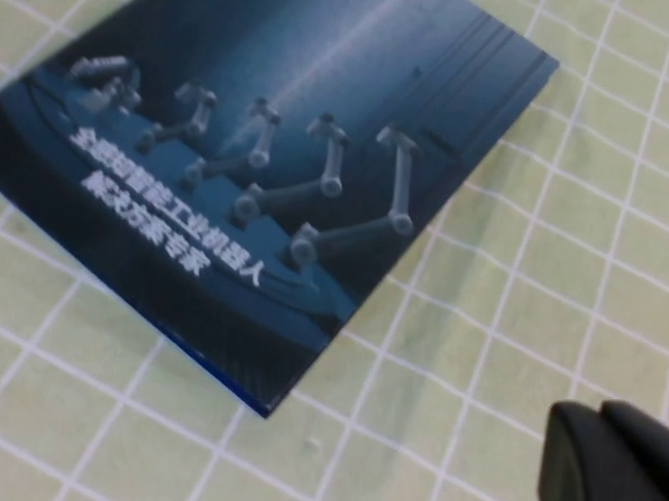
- pixel column 238, row 481 observed depth: 29.2 cm
- the book seen at column 258, row 156 range from camera: 37.0 cm
- pixel column 428, row 26 depth estimate: 44.5 cm
- pixel column 428, row 26–the book seen at column 258, row 156 distance: 15.7 cm
